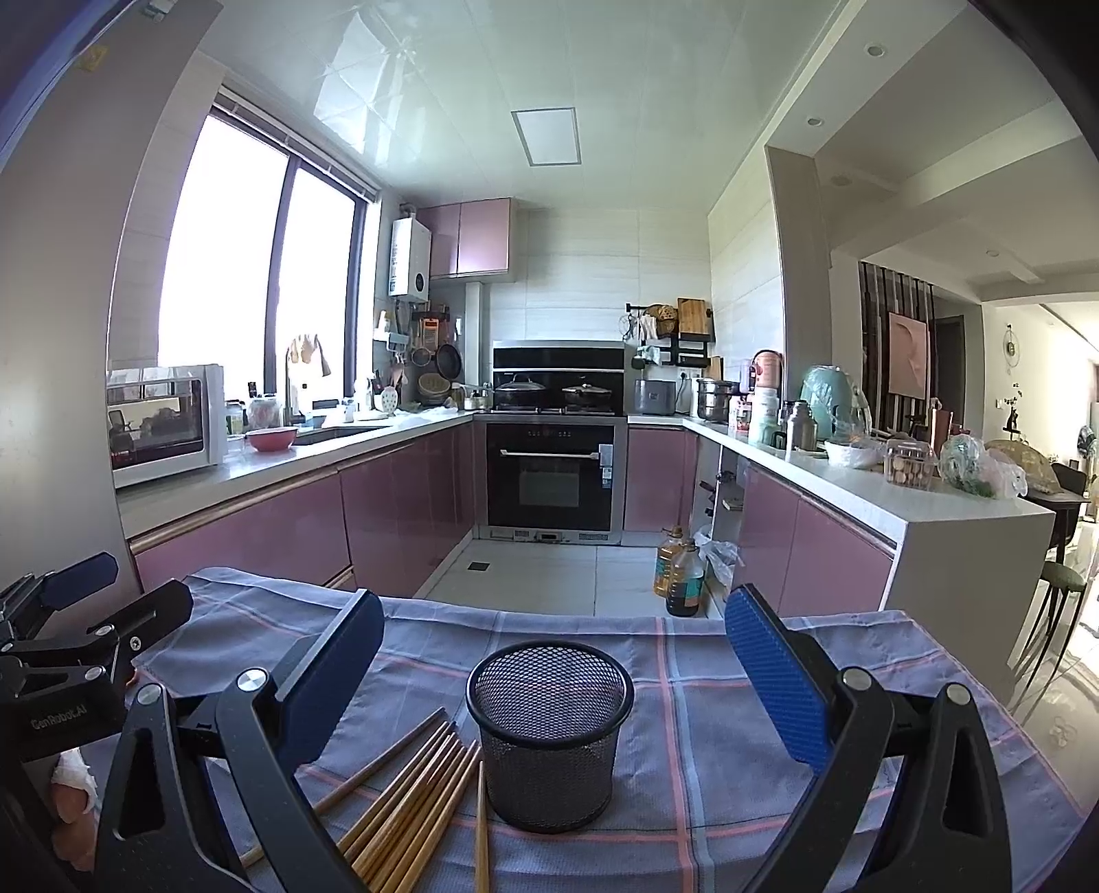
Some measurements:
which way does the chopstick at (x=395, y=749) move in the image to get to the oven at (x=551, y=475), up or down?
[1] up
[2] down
[1] up
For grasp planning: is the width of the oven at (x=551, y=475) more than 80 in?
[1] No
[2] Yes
[1] No
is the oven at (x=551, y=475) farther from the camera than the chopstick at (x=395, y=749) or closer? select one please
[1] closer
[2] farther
[2] farther
